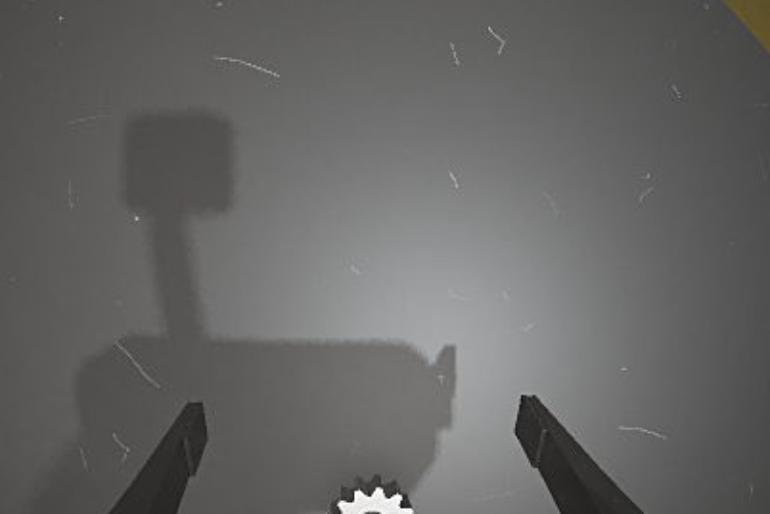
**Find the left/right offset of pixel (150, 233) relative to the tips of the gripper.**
left: 9.4 centimetres

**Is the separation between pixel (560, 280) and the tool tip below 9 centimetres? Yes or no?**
no

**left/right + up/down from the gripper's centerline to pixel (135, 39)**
left: 11.2 centimetres / up: 13.3 centimetres

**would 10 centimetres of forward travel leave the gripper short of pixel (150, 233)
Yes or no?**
no

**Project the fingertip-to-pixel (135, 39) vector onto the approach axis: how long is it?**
11.6 centimetres

